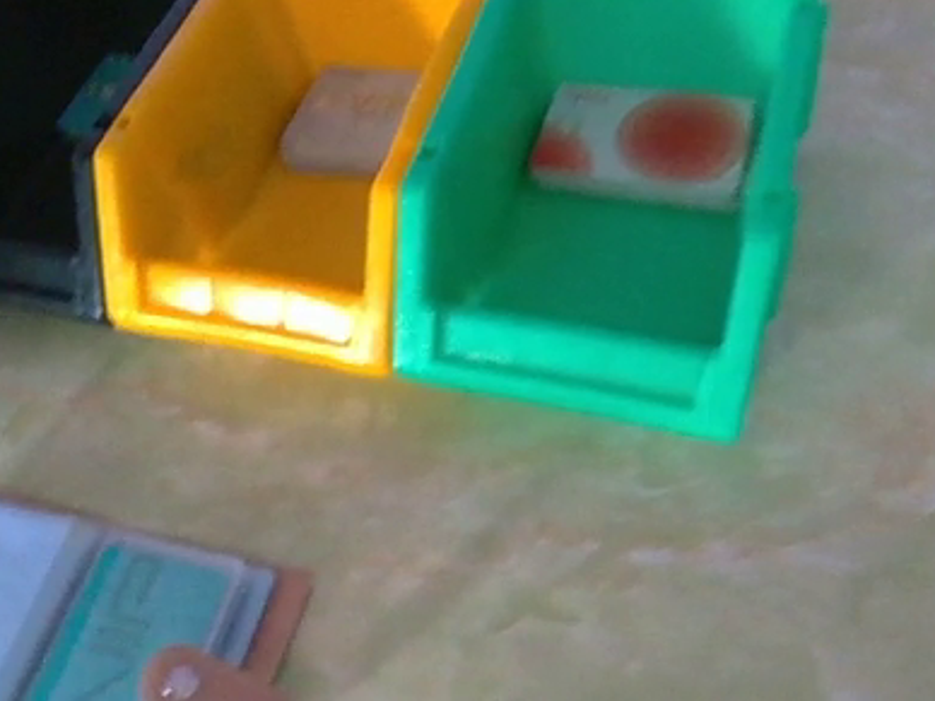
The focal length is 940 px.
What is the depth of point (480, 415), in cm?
35.3
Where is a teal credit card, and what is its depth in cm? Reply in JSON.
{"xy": [148, 598], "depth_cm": 32.3}
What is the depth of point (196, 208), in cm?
38.6
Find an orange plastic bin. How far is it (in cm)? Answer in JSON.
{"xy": [239, 249], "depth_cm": 40.5}
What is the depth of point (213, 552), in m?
0.339
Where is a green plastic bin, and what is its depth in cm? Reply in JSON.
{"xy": [625, 309], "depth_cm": 36.2}
